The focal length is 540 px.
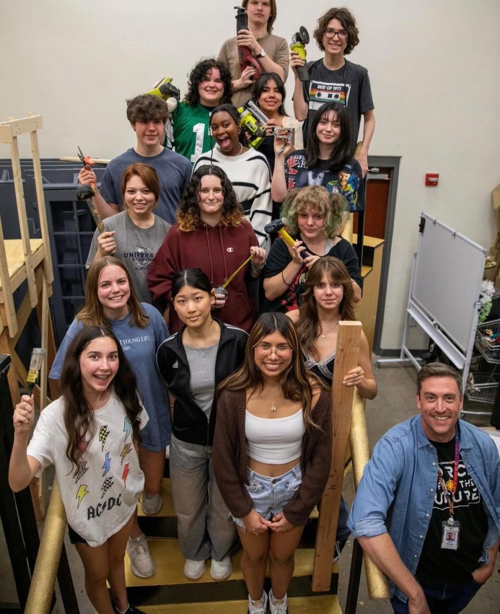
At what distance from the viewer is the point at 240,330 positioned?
2.37 meters

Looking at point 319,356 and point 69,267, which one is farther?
point 69,267

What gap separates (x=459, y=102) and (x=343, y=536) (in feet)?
15.6

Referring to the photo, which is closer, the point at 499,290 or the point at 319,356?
the point at 319,356

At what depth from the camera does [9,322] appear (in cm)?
300

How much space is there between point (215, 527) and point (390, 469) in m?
1.03

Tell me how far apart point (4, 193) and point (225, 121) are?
7.32 feet

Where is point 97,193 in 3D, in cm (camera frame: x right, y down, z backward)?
(-80, -60, -286)

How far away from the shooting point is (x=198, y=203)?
2686mm

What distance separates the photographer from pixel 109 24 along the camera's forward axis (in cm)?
509

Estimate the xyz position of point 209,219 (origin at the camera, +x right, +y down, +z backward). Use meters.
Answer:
(-0.20, -0.44, -2.71)

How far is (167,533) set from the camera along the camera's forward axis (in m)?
2.82

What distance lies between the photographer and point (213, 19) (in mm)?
5180

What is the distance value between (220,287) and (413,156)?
4.07 m

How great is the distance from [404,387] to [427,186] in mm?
2243

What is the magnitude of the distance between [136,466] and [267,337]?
0.77 metres

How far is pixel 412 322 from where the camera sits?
6.60 m

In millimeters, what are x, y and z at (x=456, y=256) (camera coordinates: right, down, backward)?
(2042, -503, -5379)

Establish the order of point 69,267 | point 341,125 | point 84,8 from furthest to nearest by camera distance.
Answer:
point 84,8 > point 69,267 > point 341,125

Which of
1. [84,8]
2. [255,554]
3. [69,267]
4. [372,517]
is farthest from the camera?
[84,8]

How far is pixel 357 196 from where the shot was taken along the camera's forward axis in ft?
11.1

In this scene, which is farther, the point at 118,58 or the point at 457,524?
the point at 118,58

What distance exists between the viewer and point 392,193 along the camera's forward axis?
6094mm
